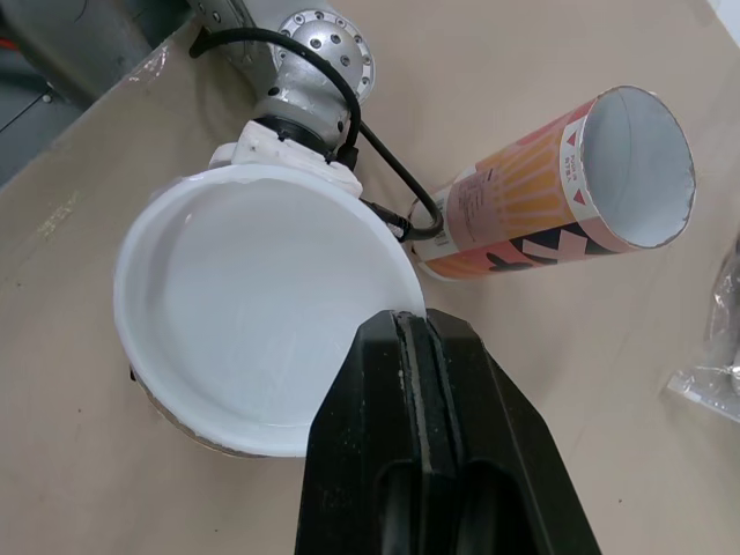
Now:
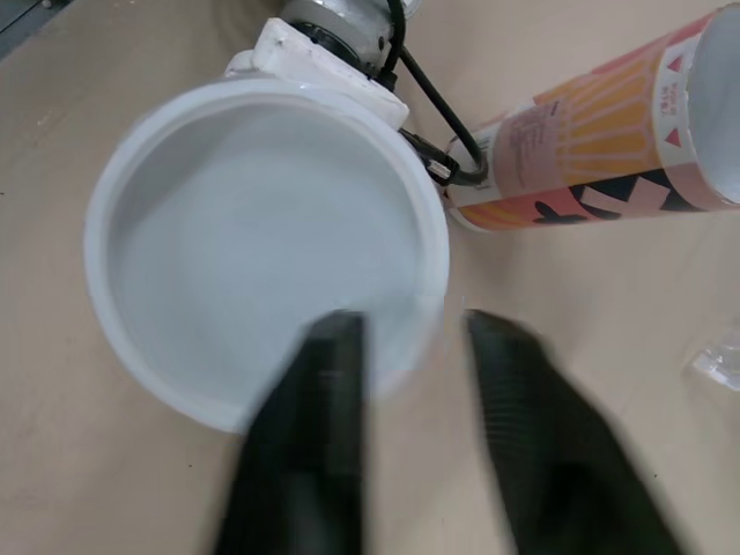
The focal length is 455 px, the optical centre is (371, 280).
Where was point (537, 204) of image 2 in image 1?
[487, 254]
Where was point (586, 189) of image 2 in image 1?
[524, 240]
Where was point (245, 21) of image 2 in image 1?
[228, 115]
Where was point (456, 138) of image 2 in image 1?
[417, 199]
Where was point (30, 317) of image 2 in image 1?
[44, 391]
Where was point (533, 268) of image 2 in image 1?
[501, 309]
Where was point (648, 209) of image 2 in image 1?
[578, 255]
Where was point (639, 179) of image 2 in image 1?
[562, 231]
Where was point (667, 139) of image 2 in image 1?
[575, 199]
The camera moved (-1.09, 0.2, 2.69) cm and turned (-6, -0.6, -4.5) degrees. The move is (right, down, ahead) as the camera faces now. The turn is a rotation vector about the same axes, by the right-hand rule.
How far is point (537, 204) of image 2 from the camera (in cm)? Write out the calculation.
Match in image 1: (487, 254)
Lens distortion: small
Corrected for the turn = (487, 254) rotated by (6, 0.6, 4.5) degrees = (497, 215)
Shift in x = 497 - 537 = -40 px
Pixels from centre = 497 - 371 = 126 px
Depth = (focal length · move right - pixels from centre · move ahead) / shift = (455 · (-1.09) - 126 · 2.69) / (-40) = (-495.95 - 338.94) / (-40) = -834.89 / (-40) = 20.9 cm
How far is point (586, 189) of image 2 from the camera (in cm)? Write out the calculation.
Match in image 1: (524, 240)
Lens distortion: small
Corrected for the turn = (524, 240) rotated by (6, 0.6, 4.5) degrees = (536, 204)
Shift in x = 536 - 586 = -50 px
Pixels from centre = 536 - 371 = 165 px
Depth = (focal length · move right - pixels from centre · move ahead) / shift = (455 · (-1.09) - 165 · 2.69) / (-50) = (-495.95 - 443.85) / (-50) = -939.8 / (-50) = 18.8 cm
